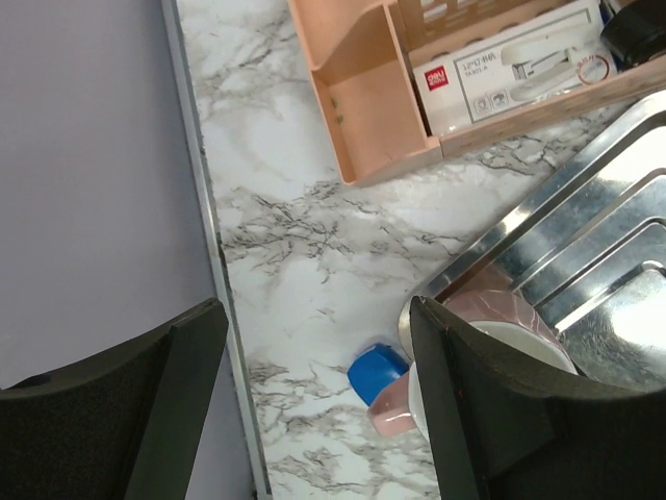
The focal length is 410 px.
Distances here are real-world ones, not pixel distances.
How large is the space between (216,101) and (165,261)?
14.3 centimetres

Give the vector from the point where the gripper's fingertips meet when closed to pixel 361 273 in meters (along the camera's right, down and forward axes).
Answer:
(0.027, -0.004, 0.182)

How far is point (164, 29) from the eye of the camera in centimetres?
37.0

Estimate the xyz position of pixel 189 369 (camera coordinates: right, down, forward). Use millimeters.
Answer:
(-40, 31, 112)

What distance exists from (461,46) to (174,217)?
26.5 centimetres

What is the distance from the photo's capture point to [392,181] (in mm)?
314

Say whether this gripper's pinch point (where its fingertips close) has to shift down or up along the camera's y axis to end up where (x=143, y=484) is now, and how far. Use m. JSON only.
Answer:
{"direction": "down", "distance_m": 0.030}

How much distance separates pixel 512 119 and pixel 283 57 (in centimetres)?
19.5

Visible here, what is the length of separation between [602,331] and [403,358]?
5.67 inches

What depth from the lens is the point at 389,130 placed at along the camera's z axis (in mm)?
306

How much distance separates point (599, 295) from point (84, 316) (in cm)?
35.0

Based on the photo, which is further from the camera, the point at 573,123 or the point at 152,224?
the point at 152,224

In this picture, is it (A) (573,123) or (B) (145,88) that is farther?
(B) (145,88)

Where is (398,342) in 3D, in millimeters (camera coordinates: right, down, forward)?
(50, 70, 331)

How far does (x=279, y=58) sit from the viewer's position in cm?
32.6

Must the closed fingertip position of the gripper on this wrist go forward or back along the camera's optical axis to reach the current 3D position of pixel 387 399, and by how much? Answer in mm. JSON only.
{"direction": "forward", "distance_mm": 98}

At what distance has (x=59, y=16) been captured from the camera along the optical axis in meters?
0.272

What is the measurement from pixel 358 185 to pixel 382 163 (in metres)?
0.032

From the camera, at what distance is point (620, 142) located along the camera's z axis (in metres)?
0.260

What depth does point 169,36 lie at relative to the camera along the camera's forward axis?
362 millimetres

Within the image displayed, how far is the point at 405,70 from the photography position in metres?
0.216

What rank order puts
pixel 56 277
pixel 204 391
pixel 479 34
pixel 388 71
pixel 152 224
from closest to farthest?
pixel 204 391, pixel 56 277, pixel 479 34, pixel 388 71, pixel 152 224

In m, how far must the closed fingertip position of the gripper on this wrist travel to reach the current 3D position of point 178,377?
0.057

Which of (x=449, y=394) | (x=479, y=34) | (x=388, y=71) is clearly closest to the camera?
(x=449, y=394)

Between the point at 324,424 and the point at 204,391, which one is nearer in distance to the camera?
the point at 204,391

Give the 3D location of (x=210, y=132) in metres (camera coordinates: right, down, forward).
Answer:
(-0.109, -0.106, 0.351)

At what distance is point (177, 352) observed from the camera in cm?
10.3
